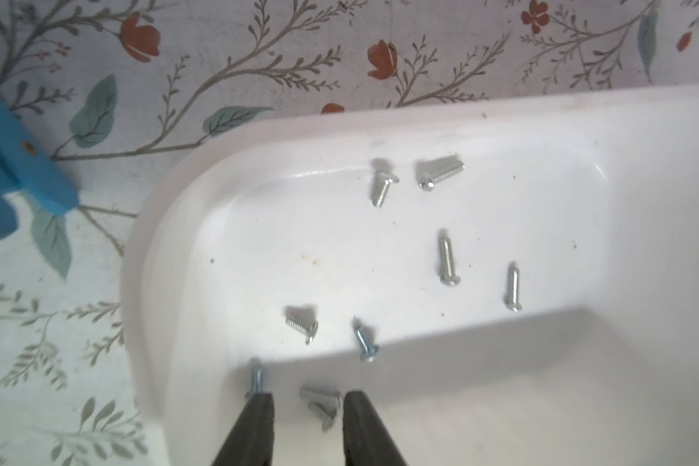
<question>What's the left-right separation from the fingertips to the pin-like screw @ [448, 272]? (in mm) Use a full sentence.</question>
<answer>Centering the tool tip on the pin-like screw @ [448, 272] calls for a sideways translation of 68 mm right.</answer>
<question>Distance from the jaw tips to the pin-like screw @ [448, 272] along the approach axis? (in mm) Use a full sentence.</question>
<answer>The forward distance from the fingertips along the gripper's axis to the pin-like screw @ [448, 272] is 70 mm.</answer>
